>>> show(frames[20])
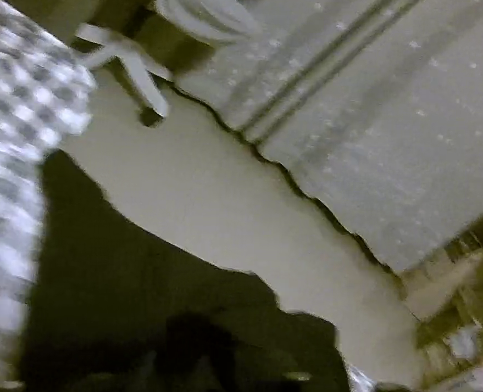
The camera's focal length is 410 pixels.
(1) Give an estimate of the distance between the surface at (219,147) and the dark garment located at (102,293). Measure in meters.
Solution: 1.45 m.
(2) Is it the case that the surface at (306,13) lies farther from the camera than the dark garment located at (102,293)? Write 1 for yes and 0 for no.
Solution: 1
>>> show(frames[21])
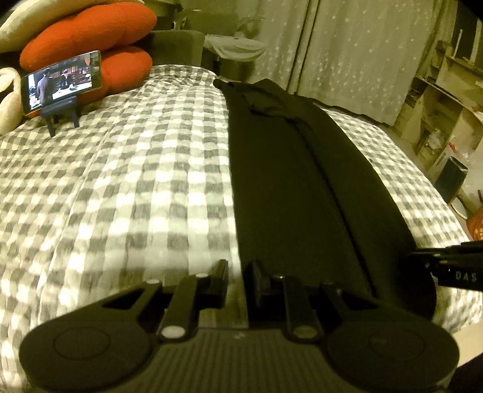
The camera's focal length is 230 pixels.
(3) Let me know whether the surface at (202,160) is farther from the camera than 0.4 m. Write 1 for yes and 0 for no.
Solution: 0
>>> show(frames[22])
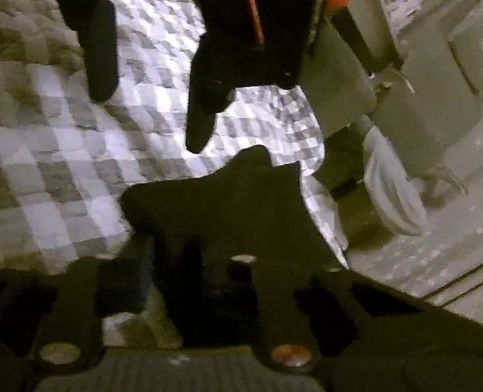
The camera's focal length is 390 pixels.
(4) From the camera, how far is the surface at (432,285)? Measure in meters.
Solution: 1.66 m.
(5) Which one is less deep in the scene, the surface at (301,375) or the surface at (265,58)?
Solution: The surface at (301,375).
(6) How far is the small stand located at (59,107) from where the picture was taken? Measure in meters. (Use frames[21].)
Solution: 0.26 m.
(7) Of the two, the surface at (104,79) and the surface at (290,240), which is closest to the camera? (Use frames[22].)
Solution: The surface at (104,79).
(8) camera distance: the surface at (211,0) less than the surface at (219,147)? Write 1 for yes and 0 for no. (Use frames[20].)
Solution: 1
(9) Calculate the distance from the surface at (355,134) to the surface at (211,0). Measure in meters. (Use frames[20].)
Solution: 0.97 m.
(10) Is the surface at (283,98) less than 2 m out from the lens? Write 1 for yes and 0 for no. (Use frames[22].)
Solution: 1
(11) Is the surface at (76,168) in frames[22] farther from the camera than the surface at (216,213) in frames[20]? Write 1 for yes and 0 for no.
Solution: 0
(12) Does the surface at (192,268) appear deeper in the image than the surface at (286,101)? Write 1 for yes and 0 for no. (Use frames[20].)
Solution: 0
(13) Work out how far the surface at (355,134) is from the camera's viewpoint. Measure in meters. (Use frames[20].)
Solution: 1.77 m.
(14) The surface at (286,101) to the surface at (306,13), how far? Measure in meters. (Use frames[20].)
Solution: 0.38 m.
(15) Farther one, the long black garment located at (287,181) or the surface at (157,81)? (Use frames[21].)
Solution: The surface at (157,81).
